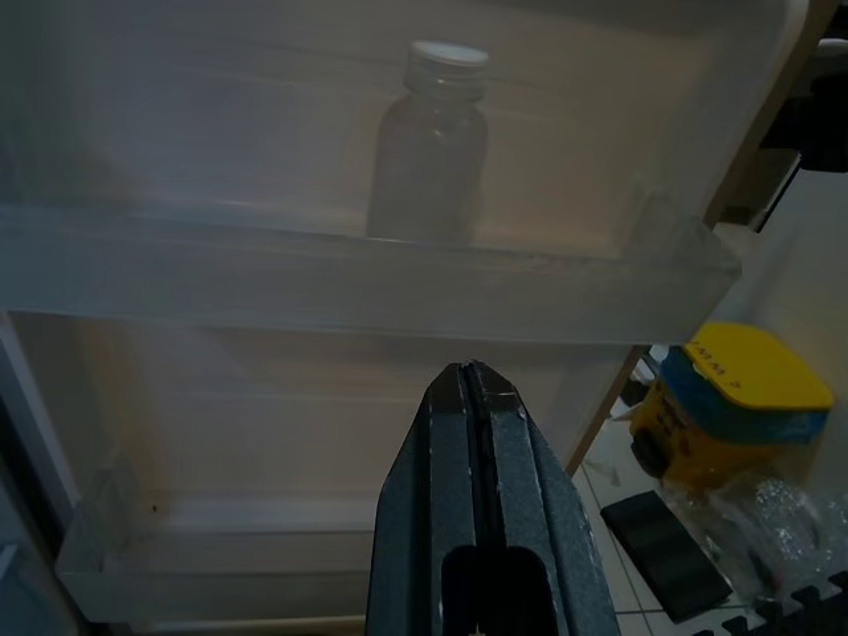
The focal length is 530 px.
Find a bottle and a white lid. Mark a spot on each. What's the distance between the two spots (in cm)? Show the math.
Bottle: pixel (433, 133), depth ≈ 24.3 cm
White lid: pixel (443, 69), depth ≈ 22.6 cm
Offset in the image plane ≈ 2.2 cm
Depth offset = 24.3 - 22.6 = 1.7 cm
Straight-line distance = sqrt(offset in the image plane^2 + depth offset^2) = sqrt(2.2^2 + 1.7^2) = 2.8 cm
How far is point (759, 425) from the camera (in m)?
0.885
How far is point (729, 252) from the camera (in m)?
0.290
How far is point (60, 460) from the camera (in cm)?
39.2
